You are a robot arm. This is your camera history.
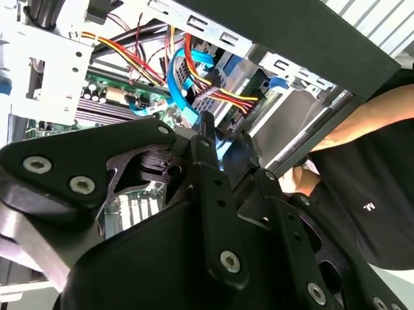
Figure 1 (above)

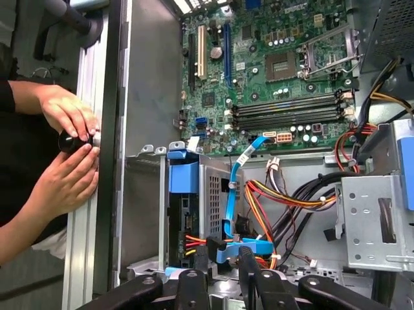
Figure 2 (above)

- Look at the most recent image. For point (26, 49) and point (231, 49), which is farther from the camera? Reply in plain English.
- Point (26, 49).
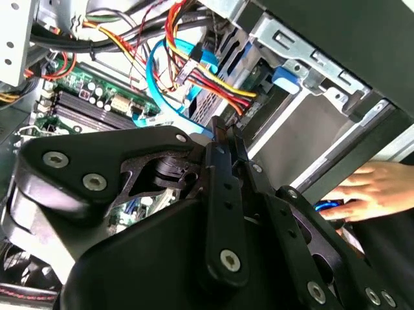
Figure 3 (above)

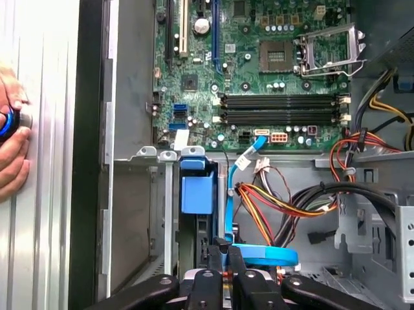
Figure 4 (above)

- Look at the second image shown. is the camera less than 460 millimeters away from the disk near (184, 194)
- Yep.
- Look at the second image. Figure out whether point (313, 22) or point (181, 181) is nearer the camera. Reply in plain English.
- The closer one is point (181, 181).
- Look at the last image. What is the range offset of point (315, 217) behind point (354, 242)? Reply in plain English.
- The gap is 61 millimeters.
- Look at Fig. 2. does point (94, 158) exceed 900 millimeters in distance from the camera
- Nope.
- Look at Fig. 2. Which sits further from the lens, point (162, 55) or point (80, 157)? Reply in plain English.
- Point (80, 157).
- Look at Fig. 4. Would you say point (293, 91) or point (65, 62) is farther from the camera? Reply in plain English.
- Looks like point (65, 62).
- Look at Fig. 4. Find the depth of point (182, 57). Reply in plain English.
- Roughly 342 millimeters from the viewpoint.
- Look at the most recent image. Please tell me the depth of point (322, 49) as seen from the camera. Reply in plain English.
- Close to 323 millimeters.
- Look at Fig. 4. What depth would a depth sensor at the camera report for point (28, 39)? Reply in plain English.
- It's roughly 389 millimeters from the lens.
